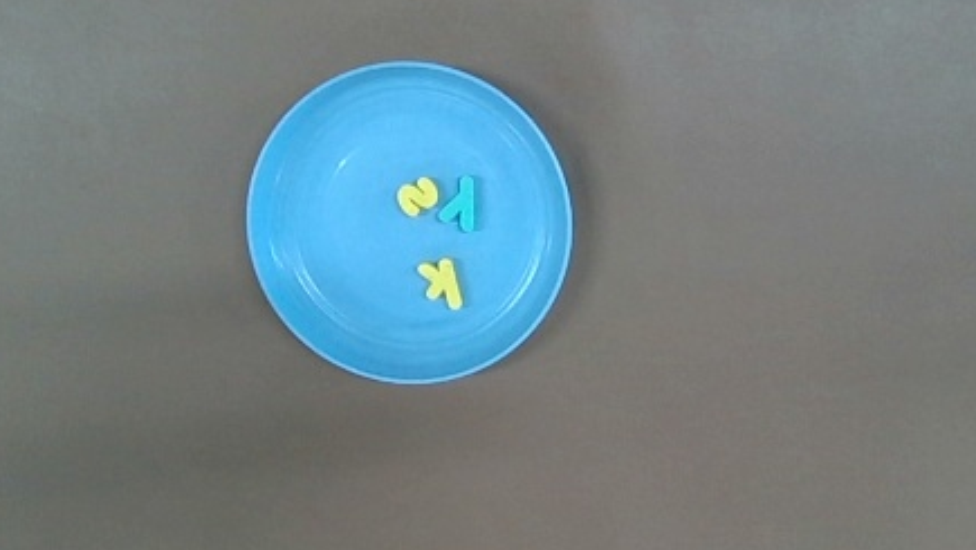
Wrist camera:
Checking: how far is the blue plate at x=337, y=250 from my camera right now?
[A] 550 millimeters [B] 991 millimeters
[A]
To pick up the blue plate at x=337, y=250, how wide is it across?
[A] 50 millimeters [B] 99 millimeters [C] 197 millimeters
[C]
